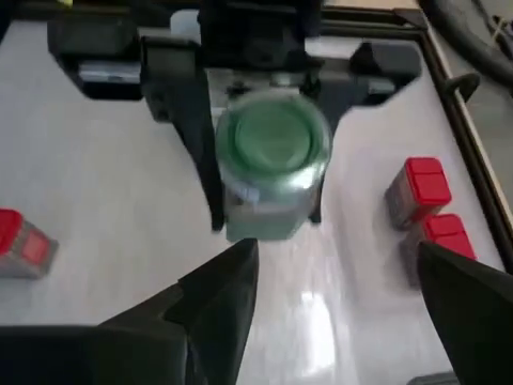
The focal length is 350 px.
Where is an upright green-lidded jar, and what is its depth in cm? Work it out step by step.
Location: (273, 160)
Edges: (218, 165), (328, 162)
Apparent span = sqrt((328 - 218)**2 + (165 - 162)**2) = 110 px
Real span ~ 4.4 cm
Distance from the camera = focal length * real span / apparent span = 350 * 4.4 / 110 = 14.0 cm
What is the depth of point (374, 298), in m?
0.428
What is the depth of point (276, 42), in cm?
17.7
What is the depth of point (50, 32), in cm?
14.5
